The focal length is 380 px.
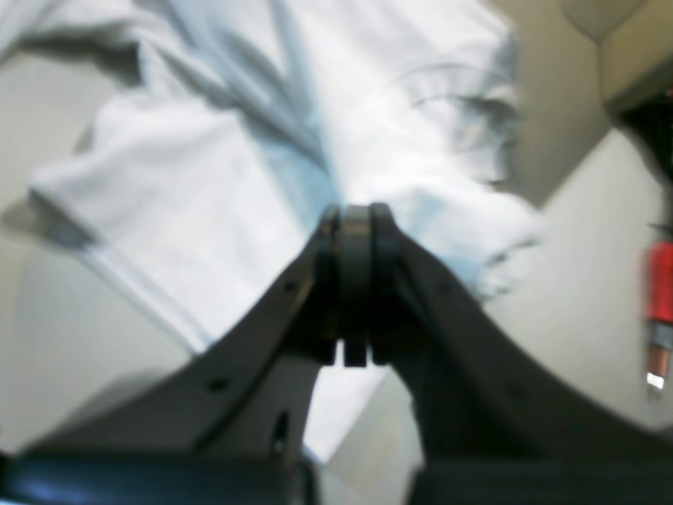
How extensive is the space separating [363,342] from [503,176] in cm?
20.0

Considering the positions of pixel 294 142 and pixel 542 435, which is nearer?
pixel 542 435

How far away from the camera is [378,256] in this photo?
92mm

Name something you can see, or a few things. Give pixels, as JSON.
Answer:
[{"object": "blurred t-shirt", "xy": [209, 196]}]

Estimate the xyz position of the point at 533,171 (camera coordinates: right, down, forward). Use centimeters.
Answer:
(14.0, -5.7, 26.2)

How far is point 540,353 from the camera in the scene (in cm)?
22.2

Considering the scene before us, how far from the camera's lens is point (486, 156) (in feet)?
0.813

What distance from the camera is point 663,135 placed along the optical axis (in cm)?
34.5

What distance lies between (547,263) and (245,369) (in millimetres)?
238

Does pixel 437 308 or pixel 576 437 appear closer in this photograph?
pixel 576 437

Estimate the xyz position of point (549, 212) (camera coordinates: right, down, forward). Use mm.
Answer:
(148, -28, 257)

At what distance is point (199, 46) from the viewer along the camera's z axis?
20.8 centimetres

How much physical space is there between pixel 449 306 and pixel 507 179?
0.209 meters

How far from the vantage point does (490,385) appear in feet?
0.183

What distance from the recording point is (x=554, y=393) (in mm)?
54

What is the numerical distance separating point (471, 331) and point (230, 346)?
0.042 metres

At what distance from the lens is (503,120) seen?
0.258 m
